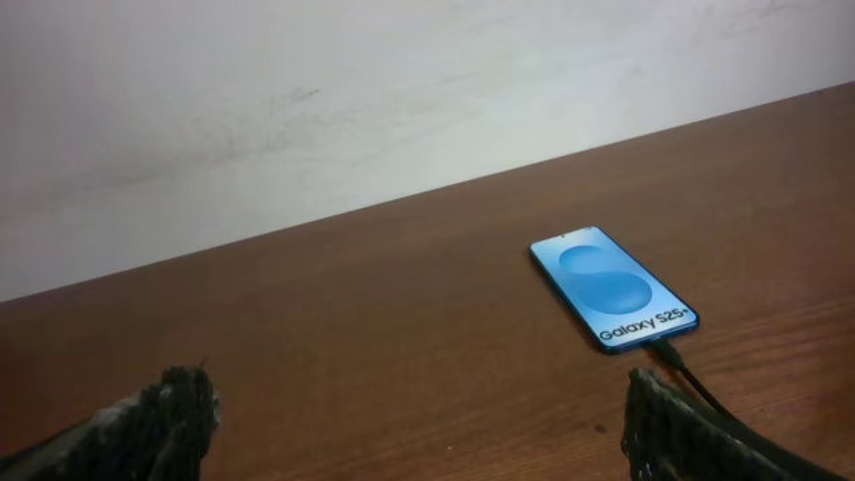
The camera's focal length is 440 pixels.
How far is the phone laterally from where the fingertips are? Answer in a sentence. The left-right offset of the phone with respect to the end effector is 15.5 cm right.
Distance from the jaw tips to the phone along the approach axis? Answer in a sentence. Along where the gripper points, the separation between its tips and the phone is 20.2 cm.
